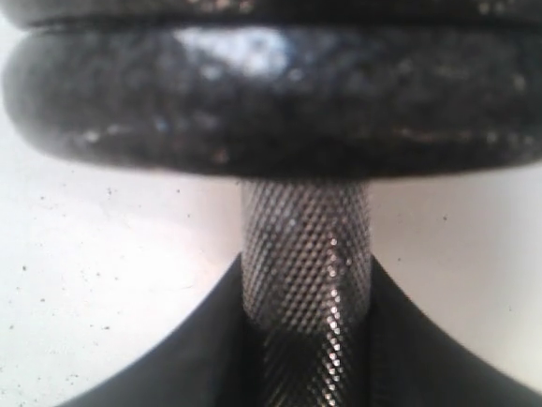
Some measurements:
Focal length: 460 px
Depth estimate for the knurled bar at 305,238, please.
7.7cm
